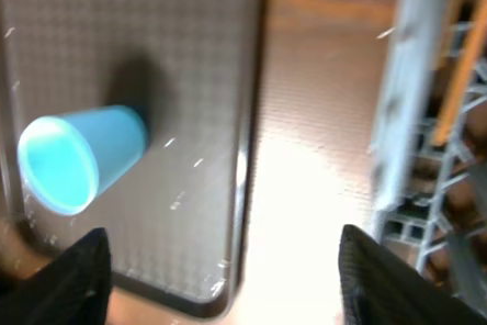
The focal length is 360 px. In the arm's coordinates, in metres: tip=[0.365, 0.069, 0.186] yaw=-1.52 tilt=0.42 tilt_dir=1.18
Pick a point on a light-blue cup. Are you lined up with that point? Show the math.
Light-blue cup: pixel (66, 165)
Where the gripper would land: (324, 111)
Gap right in the image ≈ -0.215 m
Gap up in the image ≈ -0.057 m
Image right, in the arm's axes = (cos(yaw), sin(yaw)) = (cos(-1.52), sin(-1.52)) = (0.051, -0.999)
Image up, in the arm's axes = (-sin(yaw), cos(yaw)) = (0.999, 0.051)
Move = gap right · image right + gap up · image up = -0.215 · (0.051, -0.999) + (-0.057) · (0.999, 0.051) = (-0.068, 0.212) m
New position = tip + move = (0.365, 0.069) + (-0.068, 0.212) = (0.297, 0.281) m
Length of the move = √((-0.068)² + 0.212²) = 0.223 m
Lined up (within 0.02 m)? 0.223 ≥ 0.02, so no
